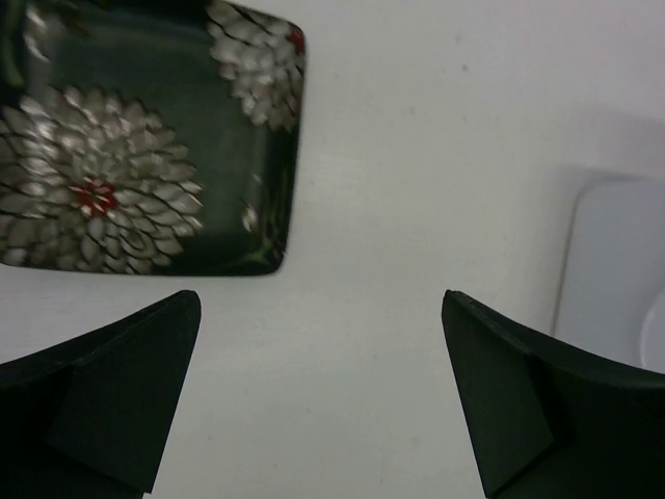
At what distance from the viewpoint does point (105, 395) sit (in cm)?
9.0

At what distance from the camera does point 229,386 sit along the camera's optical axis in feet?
1.095

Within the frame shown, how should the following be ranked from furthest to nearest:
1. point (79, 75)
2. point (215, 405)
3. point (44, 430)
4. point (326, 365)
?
point (326, 365)
point (215, 405)
point (79, 75)
point (44, 430)

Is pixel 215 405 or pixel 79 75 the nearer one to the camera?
pixel 79 75

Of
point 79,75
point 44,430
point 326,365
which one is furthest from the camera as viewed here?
point 326,365

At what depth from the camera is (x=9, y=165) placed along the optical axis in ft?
0.812

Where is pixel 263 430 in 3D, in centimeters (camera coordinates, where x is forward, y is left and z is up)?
(35.2, 6.3, -15.3)

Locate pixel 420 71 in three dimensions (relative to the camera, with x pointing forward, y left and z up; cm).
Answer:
(35.5, -7.5, 16.1)

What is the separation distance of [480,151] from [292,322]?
0.240 m

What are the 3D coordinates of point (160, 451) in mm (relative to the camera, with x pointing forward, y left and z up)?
(117, 51, -57)

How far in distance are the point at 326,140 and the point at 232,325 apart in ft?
0.556

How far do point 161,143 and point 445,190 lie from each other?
247 millimetres

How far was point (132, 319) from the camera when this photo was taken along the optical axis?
4.38 inches

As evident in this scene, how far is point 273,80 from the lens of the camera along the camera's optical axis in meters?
0.298

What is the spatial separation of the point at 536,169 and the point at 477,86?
0.361ft

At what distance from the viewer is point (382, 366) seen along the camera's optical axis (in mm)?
387

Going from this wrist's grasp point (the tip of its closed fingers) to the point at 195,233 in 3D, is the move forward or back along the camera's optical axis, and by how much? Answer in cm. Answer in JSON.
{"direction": "forward", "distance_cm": 15.0}

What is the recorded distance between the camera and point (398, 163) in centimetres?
36.2

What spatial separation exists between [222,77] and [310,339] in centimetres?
22.0

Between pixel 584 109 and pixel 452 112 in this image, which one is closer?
pixel 452 112

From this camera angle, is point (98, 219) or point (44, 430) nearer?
point (44, 430)

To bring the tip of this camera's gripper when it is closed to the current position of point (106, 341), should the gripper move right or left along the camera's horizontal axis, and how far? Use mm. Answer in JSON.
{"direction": "left", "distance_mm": 48}

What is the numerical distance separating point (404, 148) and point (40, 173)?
275 mm

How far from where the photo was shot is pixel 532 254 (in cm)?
43.2

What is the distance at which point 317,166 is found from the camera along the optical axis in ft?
1.102

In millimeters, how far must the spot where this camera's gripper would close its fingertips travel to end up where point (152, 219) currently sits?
192

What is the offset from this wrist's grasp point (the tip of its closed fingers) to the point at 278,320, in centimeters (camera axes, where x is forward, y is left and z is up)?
(19.3, 4.2, -3.9)
